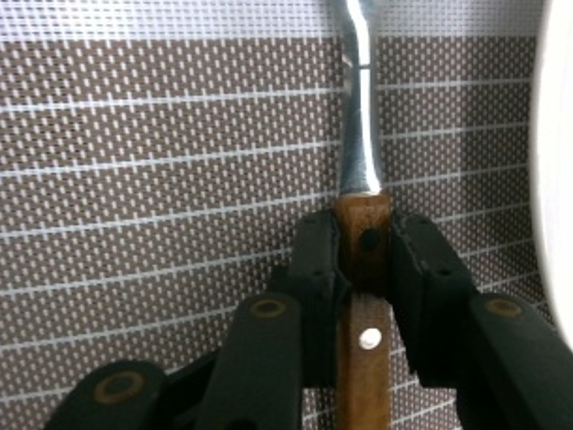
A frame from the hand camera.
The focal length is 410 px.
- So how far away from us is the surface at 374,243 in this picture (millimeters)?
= 86
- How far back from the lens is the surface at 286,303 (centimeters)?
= 6.9
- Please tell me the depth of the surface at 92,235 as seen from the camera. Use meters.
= 0.092
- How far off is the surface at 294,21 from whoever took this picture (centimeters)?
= 9.2
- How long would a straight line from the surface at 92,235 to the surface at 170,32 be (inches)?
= 1.8
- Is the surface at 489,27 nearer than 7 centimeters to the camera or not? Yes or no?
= no
